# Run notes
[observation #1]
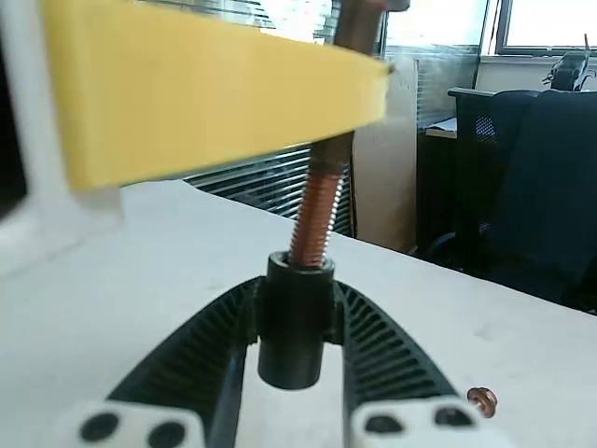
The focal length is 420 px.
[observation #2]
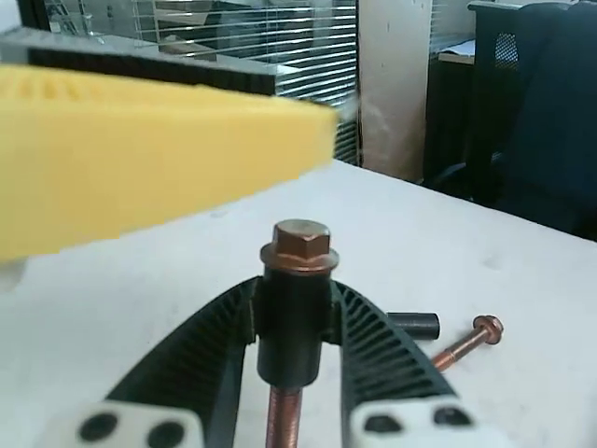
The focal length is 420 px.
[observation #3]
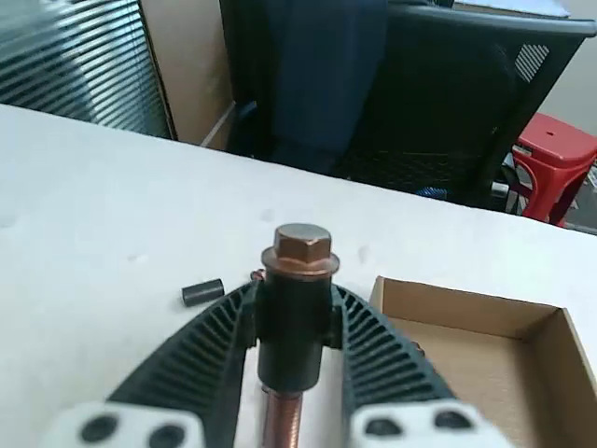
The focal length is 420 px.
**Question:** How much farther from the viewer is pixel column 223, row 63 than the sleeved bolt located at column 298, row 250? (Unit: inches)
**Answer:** 55.9

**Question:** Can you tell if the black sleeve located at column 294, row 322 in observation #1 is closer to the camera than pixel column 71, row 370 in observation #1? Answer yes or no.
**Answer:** Yes.

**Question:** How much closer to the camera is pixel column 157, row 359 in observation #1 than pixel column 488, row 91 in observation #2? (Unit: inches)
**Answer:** 18.0

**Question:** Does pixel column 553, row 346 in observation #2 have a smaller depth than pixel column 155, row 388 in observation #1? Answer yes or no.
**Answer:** No.

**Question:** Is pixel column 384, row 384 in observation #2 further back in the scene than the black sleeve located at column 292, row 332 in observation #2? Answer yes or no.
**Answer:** No.

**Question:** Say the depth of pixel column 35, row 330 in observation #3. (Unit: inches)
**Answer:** 13.2

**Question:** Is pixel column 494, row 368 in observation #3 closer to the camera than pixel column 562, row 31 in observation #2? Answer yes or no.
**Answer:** Yes.

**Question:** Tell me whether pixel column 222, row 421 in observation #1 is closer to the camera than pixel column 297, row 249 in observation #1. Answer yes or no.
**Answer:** Yes.

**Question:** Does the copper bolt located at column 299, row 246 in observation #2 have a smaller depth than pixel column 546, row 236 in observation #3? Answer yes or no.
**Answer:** Yes.

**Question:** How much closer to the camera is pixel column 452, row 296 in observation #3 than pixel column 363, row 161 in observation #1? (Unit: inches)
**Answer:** 35.1

